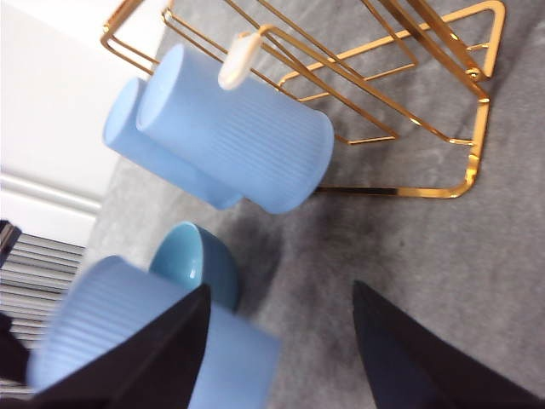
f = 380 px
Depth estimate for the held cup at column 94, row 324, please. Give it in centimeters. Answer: 19.4cm
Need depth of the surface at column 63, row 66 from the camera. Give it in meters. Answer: 0.925m
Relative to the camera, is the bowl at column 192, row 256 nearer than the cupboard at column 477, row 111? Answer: no
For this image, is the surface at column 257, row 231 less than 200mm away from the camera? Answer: no
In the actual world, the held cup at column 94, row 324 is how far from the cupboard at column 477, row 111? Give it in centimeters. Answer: 23.9cm
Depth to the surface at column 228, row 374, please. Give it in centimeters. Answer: 20.6cm
